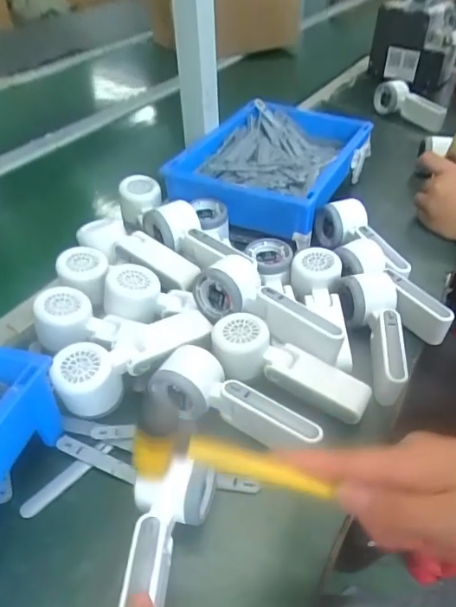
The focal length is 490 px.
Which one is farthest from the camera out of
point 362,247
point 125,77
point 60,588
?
point 125,77

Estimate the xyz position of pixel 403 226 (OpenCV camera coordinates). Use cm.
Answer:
(28.1, -11.4, 80.0)

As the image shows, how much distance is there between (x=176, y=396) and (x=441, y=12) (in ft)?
4.277

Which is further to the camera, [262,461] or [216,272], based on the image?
[216,272]

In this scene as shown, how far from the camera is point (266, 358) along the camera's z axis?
0.471m

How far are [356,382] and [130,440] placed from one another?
220 millimetres

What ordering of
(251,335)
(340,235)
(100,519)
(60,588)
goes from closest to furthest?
(60,588), (100,519), (251,335), (340,235)

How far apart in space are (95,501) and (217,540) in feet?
0.355

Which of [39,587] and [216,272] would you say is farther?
[216,272]

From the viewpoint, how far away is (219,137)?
790 millimetres

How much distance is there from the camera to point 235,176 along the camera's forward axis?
2.343ft

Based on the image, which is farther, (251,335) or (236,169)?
(236,169)

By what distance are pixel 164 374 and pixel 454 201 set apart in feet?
1.658

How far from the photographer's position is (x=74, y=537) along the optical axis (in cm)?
36.6

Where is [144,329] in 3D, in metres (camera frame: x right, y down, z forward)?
(-0.084, 0.031, 0.502)

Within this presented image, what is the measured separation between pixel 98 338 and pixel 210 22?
0.505m

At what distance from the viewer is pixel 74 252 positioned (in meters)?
0.577

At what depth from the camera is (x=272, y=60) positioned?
173.8cm

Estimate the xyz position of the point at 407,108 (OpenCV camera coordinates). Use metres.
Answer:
(0.376, -0.386, 1.093)

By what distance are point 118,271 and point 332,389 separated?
0.846 feet

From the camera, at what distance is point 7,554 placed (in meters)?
0.355

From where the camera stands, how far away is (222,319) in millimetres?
497

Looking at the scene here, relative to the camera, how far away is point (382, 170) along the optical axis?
1126 millimetres
